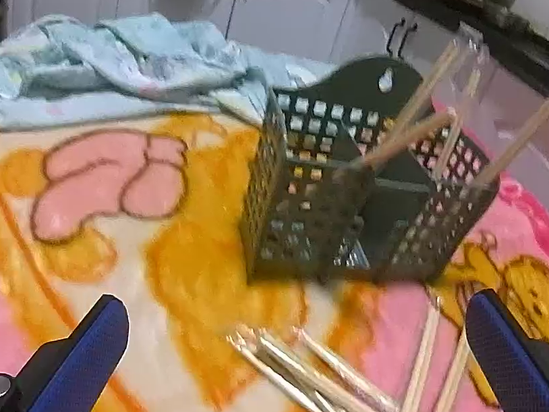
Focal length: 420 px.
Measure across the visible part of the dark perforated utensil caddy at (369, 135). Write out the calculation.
Real size ≈ 17.4 cm
Edges: (368, 279), (370, 57)
Size in pixels = √((370 - 368)² + (279 - 57)²) = 222 px
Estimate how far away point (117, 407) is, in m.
0.194
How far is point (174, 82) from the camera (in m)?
0.467
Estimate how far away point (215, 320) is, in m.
0.264
